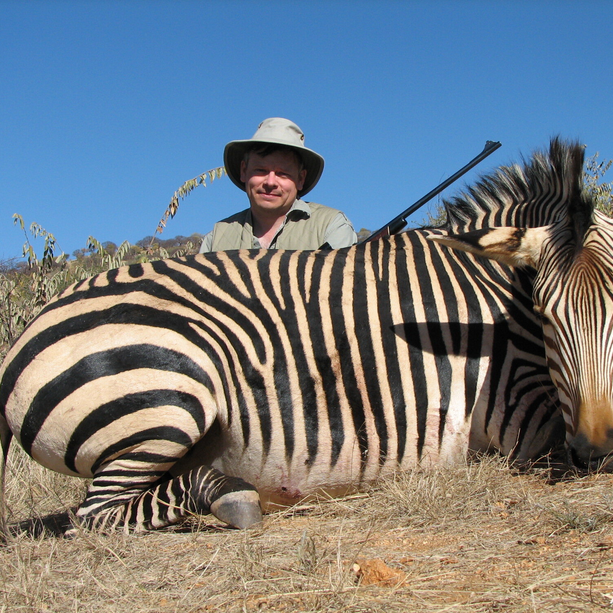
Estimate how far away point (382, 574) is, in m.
2.240
